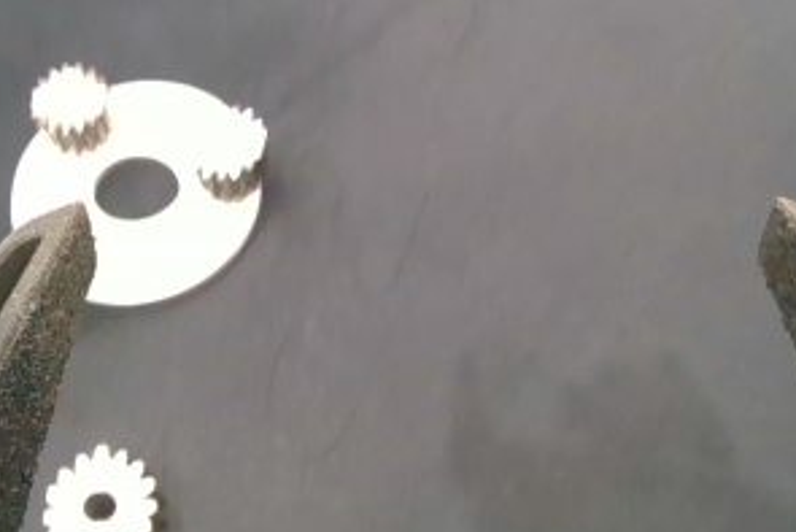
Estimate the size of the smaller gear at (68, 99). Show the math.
Actual size ≈ 4.9 cm
Edges: (68, 66), (68, 149)
Size in the image = 149 − 66 = 83 px
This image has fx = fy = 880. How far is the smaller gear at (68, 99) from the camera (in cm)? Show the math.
Depth = focal length × actual size ÷ size in the image = 880 × 4.9 ÷ 83 = 52.0 cm
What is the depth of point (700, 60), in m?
0.543
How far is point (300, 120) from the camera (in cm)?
52.5
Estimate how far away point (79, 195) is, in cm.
49.5
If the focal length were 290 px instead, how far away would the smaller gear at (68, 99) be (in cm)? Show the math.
Depth = focal length × actual size ÷ size in the image = 290 × 4.9 ÷ 83 = 17.1 cm
